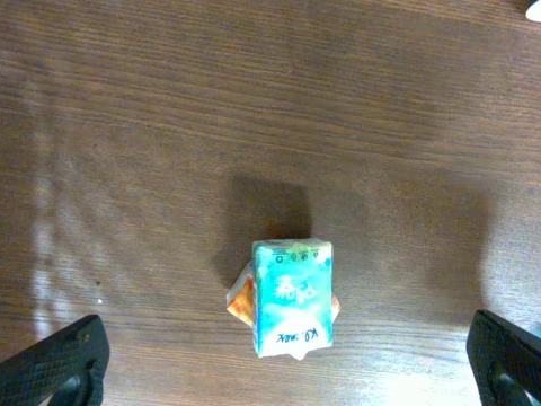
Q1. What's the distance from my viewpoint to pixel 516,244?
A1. Along the camera's viewing axis, pixel 516,244 is 28.3 cm out.

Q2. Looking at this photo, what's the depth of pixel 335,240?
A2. Pixel 335,240 sits 28.4 cm from the camera.

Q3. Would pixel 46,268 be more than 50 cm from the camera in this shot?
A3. no

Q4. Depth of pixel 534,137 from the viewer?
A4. The distance between the camera and pixel 534,137 comes out to 26.3 cm.

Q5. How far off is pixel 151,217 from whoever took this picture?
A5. From the viewpoint of this photo, pixel 151,217 is 28.0 cm away.

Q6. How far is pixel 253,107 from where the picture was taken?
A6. Pixel 253,107 has a depth from the camera of 26.1 cm.

